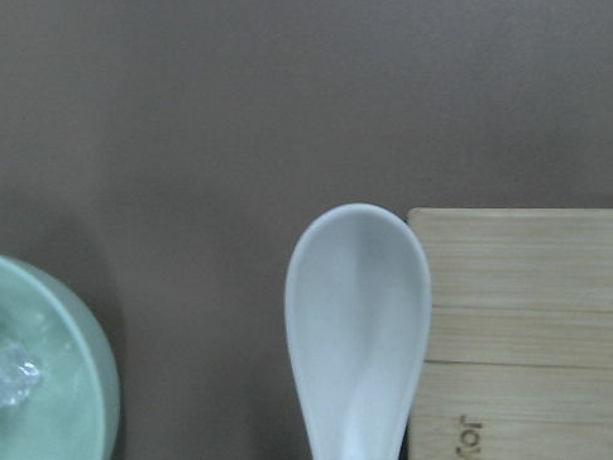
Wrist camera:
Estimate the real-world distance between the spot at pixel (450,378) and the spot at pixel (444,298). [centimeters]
3.3 cm
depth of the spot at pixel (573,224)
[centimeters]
24.4 cm
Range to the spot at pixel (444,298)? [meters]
0.251 m
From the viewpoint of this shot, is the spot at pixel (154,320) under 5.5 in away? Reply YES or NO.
NO
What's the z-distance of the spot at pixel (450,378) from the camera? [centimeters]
25.1 cm
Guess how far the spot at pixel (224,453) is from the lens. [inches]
10.7 in
